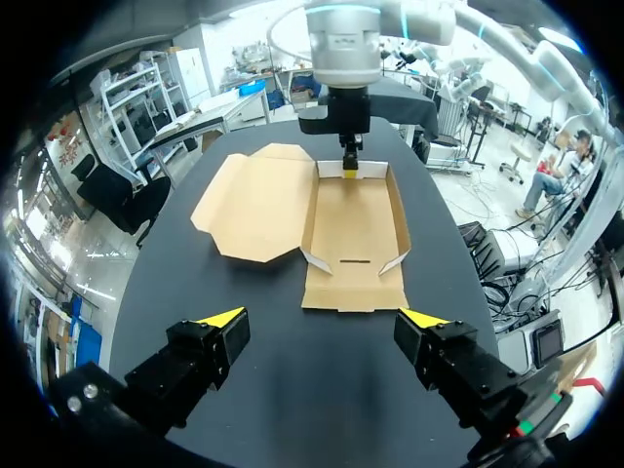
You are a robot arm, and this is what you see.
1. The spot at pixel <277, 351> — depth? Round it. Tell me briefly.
23 cm from the camera.
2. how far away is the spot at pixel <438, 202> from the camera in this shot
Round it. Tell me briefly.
Maybe 37 cm.
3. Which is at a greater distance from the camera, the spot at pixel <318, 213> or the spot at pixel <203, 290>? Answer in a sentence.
My answer is the spot at pixel <318, 213>.
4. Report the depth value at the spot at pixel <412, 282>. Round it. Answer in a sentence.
Its depth is about 27 cm.
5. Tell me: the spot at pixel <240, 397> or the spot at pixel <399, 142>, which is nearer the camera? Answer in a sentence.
The spot at pixel <240, 397> is closer to the camera.
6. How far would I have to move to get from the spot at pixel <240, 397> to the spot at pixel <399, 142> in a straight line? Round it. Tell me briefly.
Best guess: 69 cm.
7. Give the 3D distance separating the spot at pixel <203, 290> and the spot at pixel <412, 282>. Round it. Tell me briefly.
Somewhere around 33 cm.
